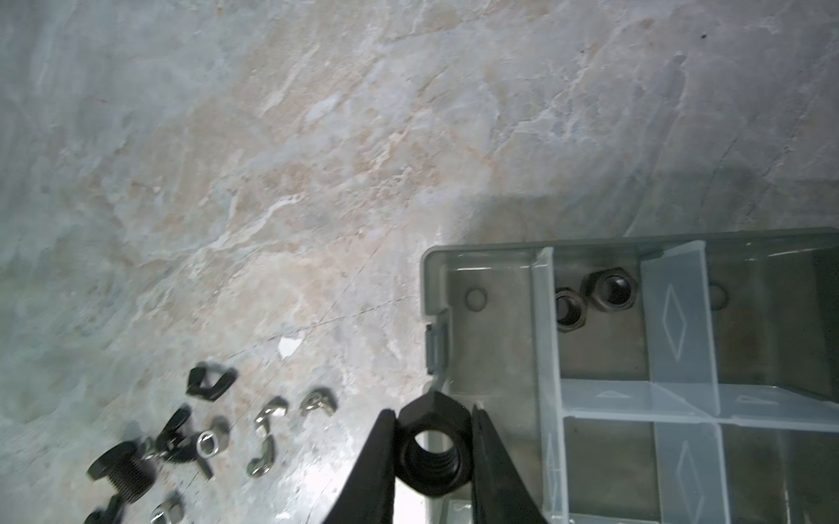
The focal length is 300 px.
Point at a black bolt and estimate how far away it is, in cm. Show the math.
Pixel: (118, 464)
Edges: (105, 452), (141, 496)
Size in the image = √((141 - 105)² + (496 - 452)²) = 57 px
True size ≈ 4.2 cm
Distance = focal length · true size / size in the image = 300 · 4.2 / 57 = 22.1 cm
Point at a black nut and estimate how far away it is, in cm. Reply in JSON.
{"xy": [435, 474], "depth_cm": 8.5}
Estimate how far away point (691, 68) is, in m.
0.199
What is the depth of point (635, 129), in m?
0.201
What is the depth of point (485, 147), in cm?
21.7
